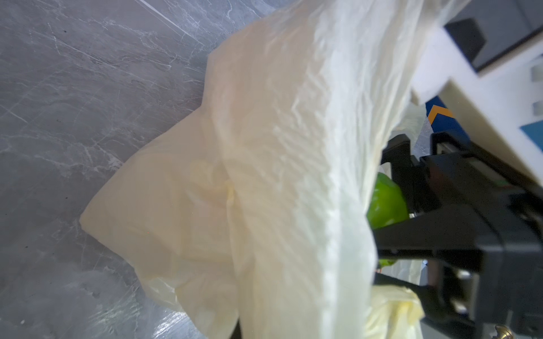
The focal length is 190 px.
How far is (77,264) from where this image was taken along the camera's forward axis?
200 mm

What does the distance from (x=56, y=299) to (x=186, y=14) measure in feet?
1.280

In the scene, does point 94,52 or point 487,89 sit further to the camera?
point 94,52

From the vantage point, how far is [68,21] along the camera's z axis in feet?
0.801

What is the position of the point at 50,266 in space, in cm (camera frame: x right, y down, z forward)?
(-21.7, 9.5, 19.2)

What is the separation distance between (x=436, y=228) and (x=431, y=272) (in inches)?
1.16

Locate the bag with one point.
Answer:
(278, 146)

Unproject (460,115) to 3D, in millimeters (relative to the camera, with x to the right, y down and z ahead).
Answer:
(95, -23, 92)

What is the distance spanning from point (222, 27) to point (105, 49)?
181mm

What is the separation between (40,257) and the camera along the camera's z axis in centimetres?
19.0

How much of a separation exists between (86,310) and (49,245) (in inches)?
2.85

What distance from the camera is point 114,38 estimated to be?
0.262 metres

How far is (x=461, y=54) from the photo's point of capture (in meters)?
0.074

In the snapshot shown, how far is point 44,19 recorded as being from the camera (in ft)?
0.767

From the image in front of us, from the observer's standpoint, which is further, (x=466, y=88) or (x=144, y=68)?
(x=144, y=68)

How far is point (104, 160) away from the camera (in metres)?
0.228

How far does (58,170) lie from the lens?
210mm

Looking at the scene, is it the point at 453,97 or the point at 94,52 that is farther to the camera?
the point at 94,52
